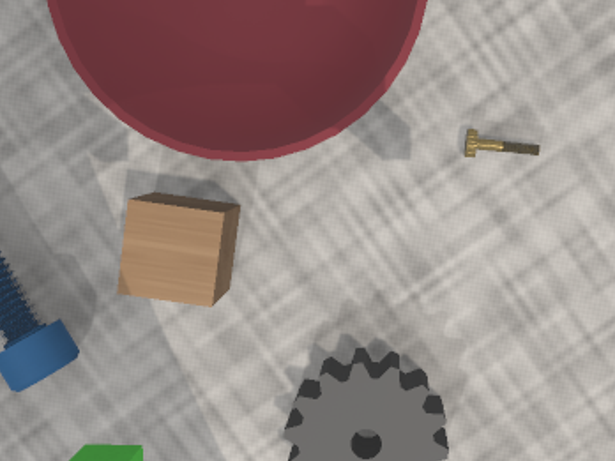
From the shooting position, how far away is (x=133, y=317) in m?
0.315

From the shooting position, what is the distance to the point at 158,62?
0.964 ft

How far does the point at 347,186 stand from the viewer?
0.302m

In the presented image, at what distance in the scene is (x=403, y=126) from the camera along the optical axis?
0.977 feet

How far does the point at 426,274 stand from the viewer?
30.3 cm

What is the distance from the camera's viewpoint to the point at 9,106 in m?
0.310

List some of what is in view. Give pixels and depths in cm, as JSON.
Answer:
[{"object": "block", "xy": [177, 248], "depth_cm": 27.9}, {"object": "gear", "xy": [361, 458], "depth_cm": 29.2}]

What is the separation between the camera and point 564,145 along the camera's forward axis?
0.961 feet

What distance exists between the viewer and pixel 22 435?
1.064 ft

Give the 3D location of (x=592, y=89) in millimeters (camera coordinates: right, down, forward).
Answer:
(98, -49, 290)

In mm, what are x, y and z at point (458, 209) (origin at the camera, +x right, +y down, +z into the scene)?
(53, -7, 299)
